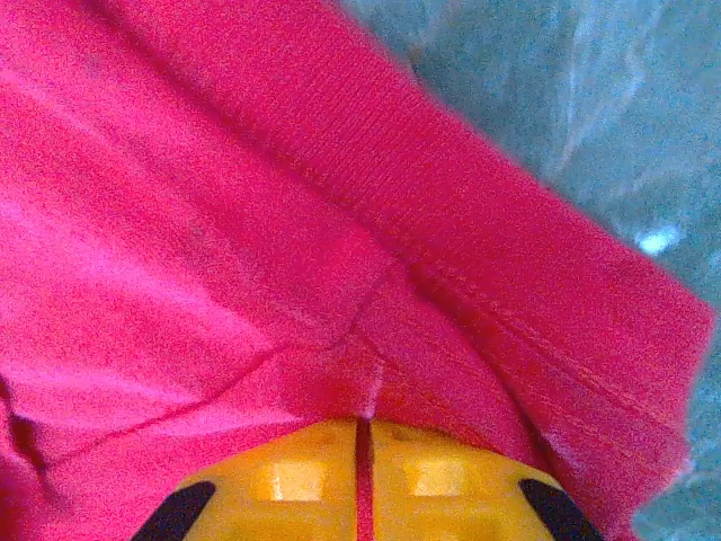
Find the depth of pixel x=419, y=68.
6 cm
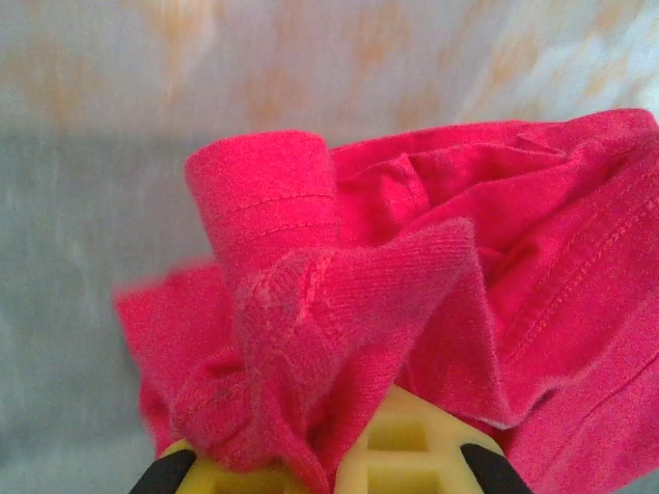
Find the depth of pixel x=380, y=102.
36 cm
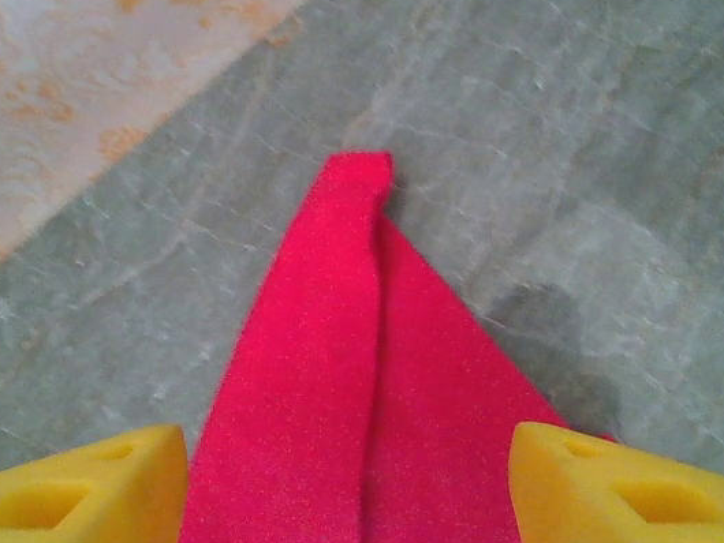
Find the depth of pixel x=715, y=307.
14 cm
